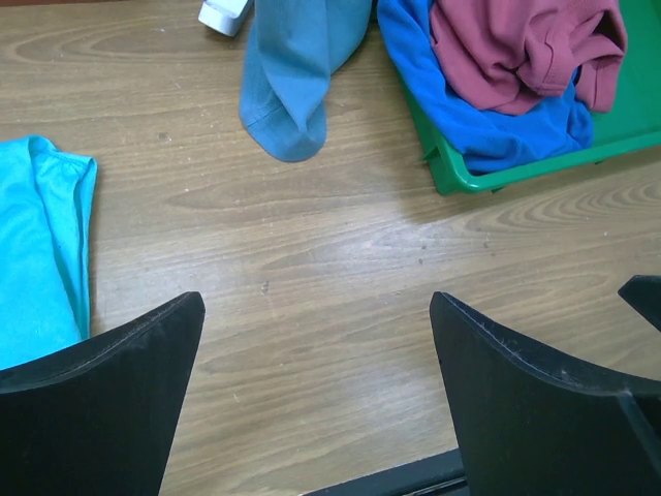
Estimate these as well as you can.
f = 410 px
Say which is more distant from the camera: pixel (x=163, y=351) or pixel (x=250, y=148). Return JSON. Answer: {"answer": "pixel (x=250, y=148)"}
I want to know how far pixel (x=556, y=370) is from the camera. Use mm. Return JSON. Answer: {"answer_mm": 78}
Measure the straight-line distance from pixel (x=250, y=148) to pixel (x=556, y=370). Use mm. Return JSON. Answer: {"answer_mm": 320}
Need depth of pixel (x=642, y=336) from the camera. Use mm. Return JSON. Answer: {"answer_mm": 394}
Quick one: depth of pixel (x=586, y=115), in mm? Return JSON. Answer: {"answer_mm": 396}
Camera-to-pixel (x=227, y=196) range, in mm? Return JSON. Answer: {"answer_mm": 342}
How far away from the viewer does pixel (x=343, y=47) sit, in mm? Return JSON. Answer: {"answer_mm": 357}
